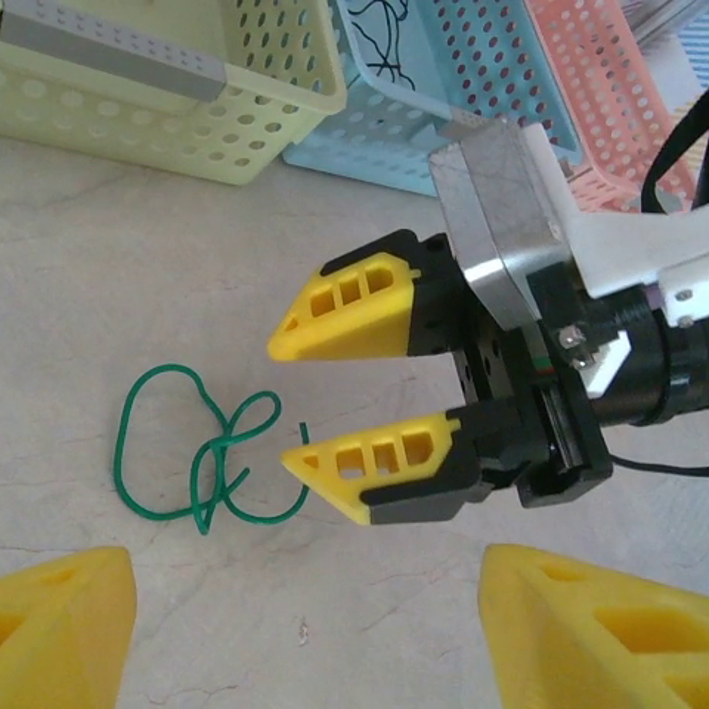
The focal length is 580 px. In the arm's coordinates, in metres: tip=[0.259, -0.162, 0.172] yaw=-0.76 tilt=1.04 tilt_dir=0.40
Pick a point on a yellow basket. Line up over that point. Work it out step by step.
Yellow basket: at (194, 87)
Where the gripper would land: (61, 612)
Gap right in the image ≈ -0.002 m
Gap up in the image ≈ 0.185 m
Image right, in the arm's axes = (cos(yaw), sin(yaw)) = (cos(-0.76), sin(-0.76)) = (0.725, -0.689)
Image up, in the arm's axes = (-sin(yaw), cos(yaw)) = (0.689, 0.725)
Move = gap right × image right + gap up × image up = -0.002 × (0.725, -0.689) + 0.185 × (0.689, 0.725) = (0.126, 0.136) m
Goal = tip + move = (0.259, -0.162) + (0.126, 0.136) = (0.385, -0.026) m
Length of the move = √(0.126² + 0.136²) = 0.185 m
Already lined up (within 0.02 m)? 0.185 ≥ 0.02, so no
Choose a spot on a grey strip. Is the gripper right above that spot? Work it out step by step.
Grey strip: at (49, 28)
Where the gripper would land: (61, 612)
Gap right in the image ≈ -0.055 m
Gap up in the image ≈ 0.173 m
Image right, in the arm's axes = (cos(yaw), sin(yaw)) = (cos(-0.76), sin(-0.76)) = (0.725, -0.689)
Image up, in the arm's axes = (-sin(yaw), cos(yaw)) = (0.689, 0.725)
Move = gap right × image right + gap up × image up = -0.055 × (0.725, -0.689) + 0.173 × (0.689, 0.725) = (0.079, 0.163) m
Goal = tip + move = (0.259, -0.162) + (0.079, 0.163) = (0.338, 0.001) m
Length of the move = √(0.079² + 0.163²) = 0.181 m
Lined up (within 0.02 m)? 0.181 ≥ 0.02, so no
